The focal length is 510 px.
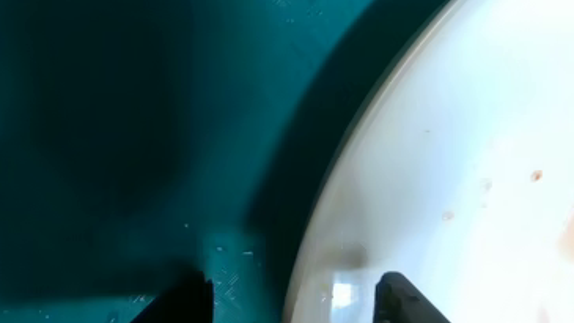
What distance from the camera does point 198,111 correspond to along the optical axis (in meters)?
0.094

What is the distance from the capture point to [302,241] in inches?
4.16

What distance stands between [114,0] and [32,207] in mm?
40

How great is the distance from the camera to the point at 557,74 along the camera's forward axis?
10.2 cm

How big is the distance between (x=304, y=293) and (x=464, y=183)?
0.040 metres

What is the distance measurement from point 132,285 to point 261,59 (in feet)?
0.167

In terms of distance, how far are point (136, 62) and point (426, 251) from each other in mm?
69

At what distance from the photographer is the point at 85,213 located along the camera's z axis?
96 mm

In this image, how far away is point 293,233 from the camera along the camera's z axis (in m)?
0.106

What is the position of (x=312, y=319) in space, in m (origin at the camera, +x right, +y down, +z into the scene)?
(0.005, 0.032, 0.109)

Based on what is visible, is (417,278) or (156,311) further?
(417,278)

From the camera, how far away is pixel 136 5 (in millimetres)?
85

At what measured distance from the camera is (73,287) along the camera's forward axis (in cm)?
10.0

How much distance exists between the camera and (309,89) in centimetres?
9.6

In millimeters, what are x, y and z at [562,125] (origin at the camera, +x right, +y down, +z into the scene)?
(58, -8, 107)

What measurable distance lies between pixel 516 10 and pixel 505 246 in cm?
5.1

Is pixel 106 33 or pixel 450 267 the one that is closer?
pixel 106 33

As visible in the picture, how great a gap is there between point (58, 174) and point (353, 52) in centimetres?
5.8

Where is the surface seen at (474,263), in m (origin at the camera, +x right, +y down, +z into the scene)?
(0.041, 0.022, 0.113)

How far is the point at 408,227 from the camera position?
0.347ft
